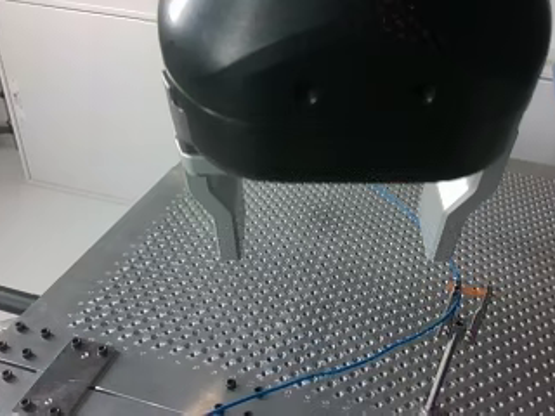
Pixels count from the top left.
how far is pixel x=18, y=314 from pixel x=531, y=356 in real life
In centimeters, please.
About 61.2 cm, straight-line.
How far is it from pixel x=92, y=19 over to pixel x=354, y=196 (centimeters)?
I get 119.0 cm.
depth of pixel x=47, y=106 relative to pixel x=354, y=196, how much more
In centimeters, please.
By about 102.8 cm.
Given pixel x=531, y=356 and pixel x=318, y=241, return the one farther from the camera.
I think pixel x=318, y=241.
